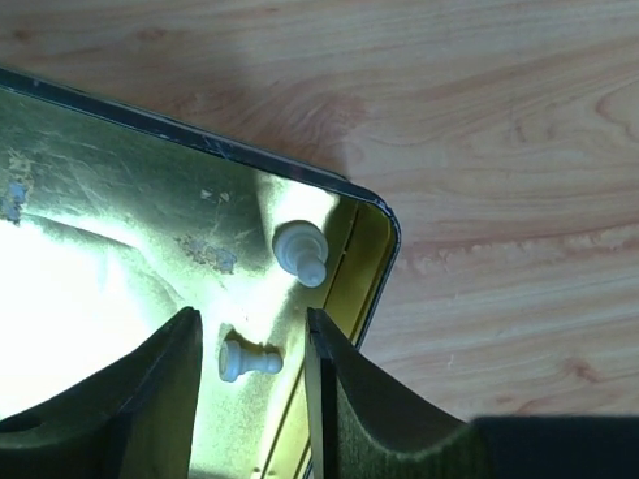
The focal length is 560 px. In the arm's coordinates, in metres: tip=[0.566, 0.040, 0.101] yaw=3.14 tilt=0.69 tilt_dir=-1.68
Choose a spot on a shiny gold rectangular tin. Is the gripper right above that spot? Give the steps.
Shiny gold rectangular tin: at (1, 218)
Where the gripper would land: (244, 265)
Error right in the picture ≈ -0.088 m
Error up in the picture ≈ 0.020 m
Picture right, in the arm's axes = (cos(yaw), sin(yaw)) = (cos(3.14), sin(3.14)) = (-1.000, 0.002)
Picture up, in the arm's axes = (-sin(yaw), cos(yaw)) = (-0.002, -1.000)
Move = error right × picture right + error up × picture up = -0.088 × (-1.000, 0.002) + 0.020 × (-0.002, -1.000) = (0.088, -0.020) m
Goal = tip + move = (0.566, 0.040) + (0.088, -0.020) = (0.654, 0.020) m
Length of the move = √(0.088² + (-0.020)²) = 0.090 m
Lined up (within 0.02 m)? 0.090 ≥ 0.02, so no
